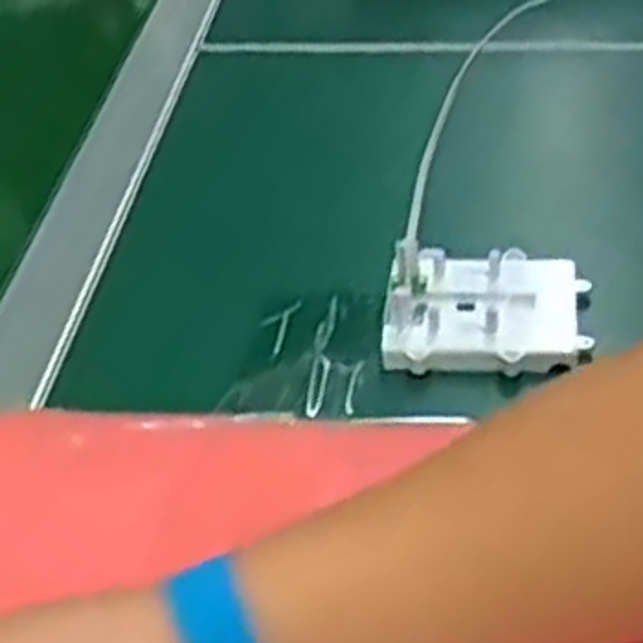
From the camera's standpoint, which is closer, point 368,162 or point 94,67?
point 368,162

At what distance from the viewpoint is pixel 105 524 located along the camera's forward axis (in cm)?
45.0

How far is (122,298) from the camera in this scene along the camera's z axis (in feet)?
2.701

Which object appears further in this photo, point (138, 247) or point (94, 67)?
point (94, 67)

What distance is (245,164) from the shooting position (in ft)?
2.507

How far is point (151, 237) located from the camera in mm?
804

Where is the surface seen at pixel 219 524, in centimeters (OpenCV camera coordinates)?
(-3.9, 7.8, 44.9)

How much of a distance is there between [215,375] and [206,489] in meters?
0.413

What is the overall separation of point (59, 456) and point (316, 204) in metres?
0.361

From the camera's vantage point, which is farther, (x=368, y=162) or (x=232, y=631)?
(x=368, y=162)

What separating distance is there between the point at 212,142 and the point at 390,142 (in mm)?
115

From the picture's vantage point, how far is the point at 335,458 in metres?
0.448

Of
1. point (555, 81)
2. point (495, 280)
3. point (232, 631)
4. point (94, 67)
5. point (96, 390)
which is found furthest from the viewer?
point (94, 67)

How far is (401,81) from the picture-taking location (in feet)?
2.294

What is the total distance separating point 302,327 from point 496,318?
0.088m

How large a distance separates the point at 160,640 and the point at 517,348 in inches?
8.88

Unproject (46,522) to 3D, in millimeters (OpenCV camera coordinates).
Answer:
(-104, 76, 449)

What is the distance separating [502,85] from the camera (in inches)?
26.38

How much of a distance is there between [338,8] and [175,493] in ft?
2.047

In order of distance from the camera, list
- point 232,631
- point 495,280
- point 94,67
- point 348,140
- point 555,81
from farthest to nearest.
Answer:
point 94,67, point 348,140, point 555,81, point 495,280, point 232,631

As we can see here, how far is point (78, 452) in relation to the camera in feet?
1.507

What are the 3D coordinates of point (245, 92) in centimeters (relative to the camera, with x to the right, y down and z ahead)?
(-4.7, -14.1, 72.6)

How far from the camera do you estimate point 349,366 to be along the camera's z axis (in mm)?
490
